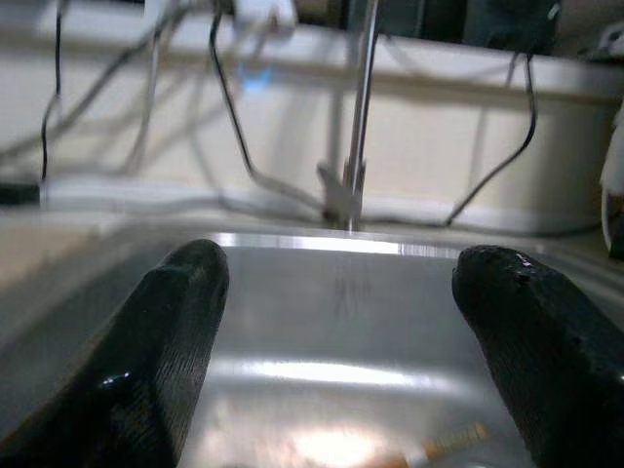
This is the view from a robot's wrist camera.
Question: Report the depth value at point column 335, row 326. [cm]
Answer: 49.0 cm.

Question: Let me know the depth of point column 288, row 241. [cm]
Answer: 46.6 cm.

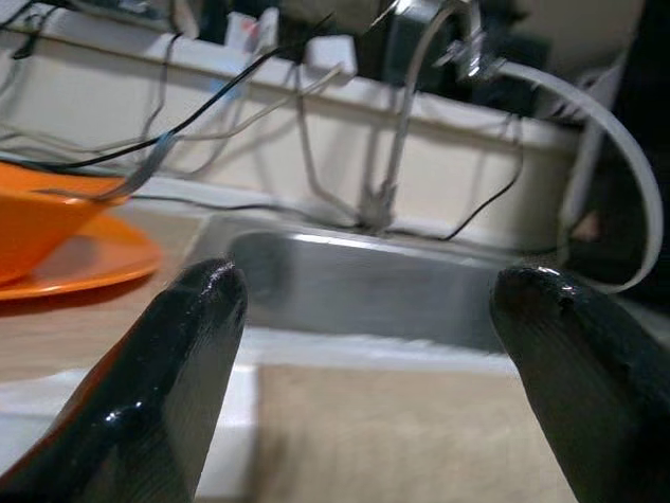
Question: Report the depth value at the bowl located at column 51, row 215. [cm]
Answer: 21.8 cm.

Question: Let me know the depth of point column 69, row 78. [cm]
Answer: 61.5 cm.

